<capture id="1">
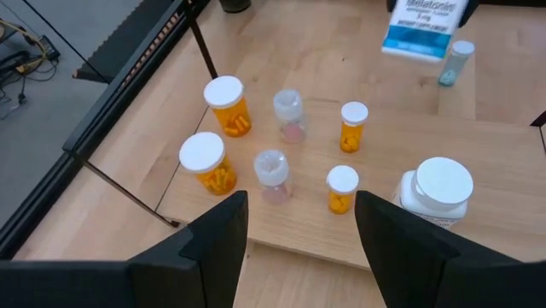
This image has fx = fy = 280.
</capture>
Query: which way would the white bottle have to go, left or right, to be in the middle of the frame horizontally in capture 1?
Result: Left
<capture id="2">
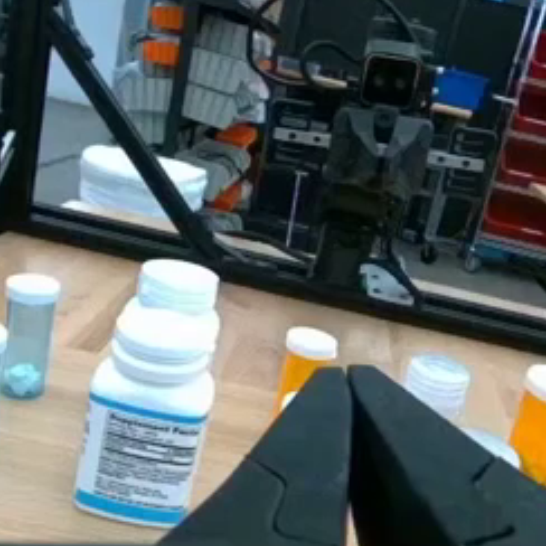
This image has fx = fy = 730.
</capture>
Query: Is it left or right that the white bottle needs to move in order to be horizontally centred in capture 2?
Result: Right
